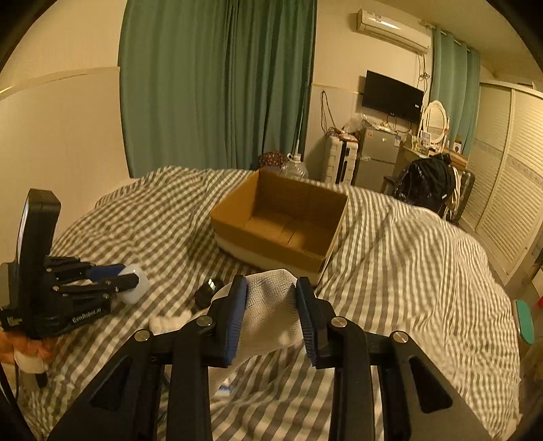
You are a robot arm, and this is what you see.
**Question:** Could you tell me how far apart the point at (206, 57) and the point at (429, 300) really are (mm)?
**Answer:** 2041 millimeters

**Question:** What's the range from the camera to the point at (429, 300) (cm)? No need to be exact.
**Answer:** 25 centimeters

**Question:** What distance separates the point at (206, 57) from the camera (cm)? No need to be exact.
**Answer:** 128 centimeters

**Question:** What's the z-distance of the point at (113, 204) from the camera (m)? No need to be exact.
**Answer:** 0.36 meters

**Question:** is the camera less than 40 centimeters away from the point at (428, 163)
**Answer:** No

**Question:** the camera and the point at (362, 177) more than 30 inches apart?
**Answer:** Yes

